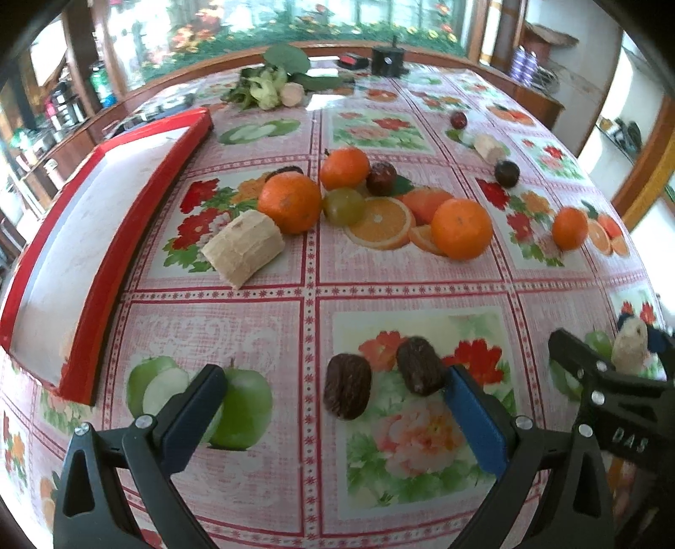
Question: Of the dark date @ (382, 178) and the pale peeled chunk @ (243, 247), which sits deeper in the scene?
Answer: dark date

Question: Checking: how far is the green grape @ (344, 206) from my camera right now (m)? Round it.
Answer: 0.14

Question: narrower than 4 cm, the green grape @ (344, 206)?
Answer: Yes.

